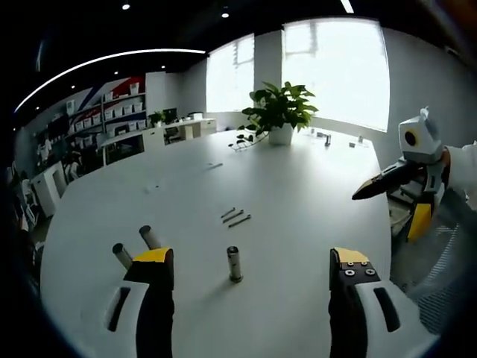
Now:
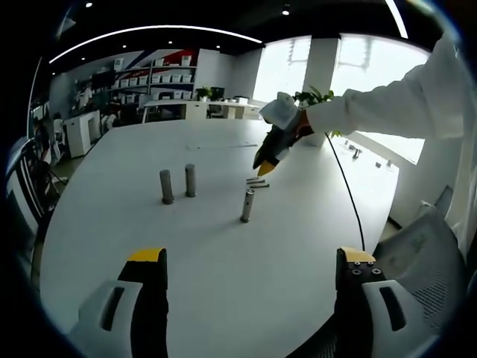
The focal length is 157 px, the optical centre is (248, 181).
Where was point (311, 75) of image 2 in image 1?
[260, 73]
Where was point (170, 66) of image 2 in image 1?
[120, 97]
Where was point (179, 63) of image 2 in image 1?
[128, 92]
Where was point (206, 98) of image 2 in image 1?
[160, 123]
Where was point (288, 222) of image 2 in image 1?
[290, 258]
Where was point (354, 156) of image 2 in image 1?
[326, 143]
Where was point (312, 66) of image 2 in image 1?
[260, 64]
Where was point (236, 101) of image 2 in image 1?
[191, 118]
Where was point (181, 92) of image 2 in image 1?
[135, 123]
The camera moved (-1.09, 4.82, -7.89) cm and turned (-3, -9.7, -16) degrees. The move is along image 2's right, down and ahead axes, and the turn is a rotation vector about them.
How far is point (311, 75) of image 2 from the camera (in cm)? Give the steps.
Match in image 1: (260, 73)
Lens distortion: too large to triangulate
Depth: about 231.4 cm
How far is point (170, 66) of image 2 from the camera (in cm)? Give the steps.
Match in image 1: (120, 97)
Lens distortion: too large to triangulate
Depth: about 360.4 cm
